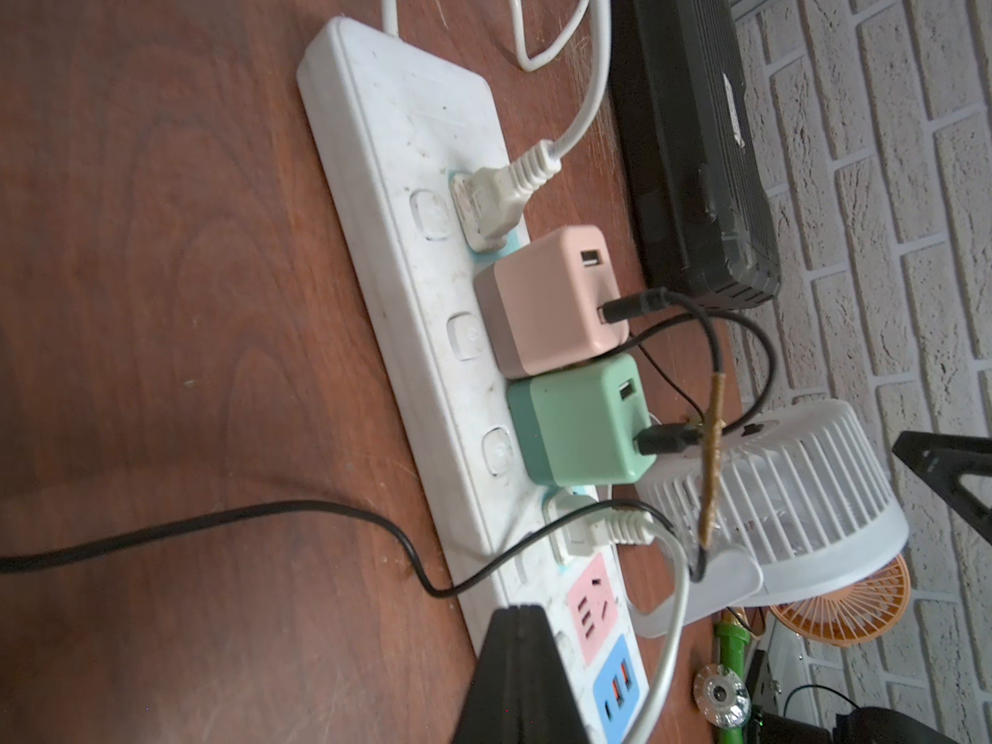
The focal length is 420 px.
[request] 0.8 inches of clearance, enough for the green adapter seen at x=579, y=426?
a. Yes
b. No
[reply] b. No
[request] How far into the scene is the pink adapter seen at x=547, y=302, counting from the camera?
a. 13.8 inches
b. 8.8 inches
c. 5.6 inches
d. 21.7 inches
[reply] c. 5.6 inches
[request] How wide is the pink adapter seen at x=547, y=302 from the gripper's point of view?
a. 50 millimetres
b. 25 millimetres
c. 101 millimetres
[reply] a. 50 millimetres
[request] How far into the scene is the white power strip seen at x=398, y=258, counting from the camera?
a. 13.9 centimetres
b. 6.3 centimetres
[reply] a. 13.9 centimetres
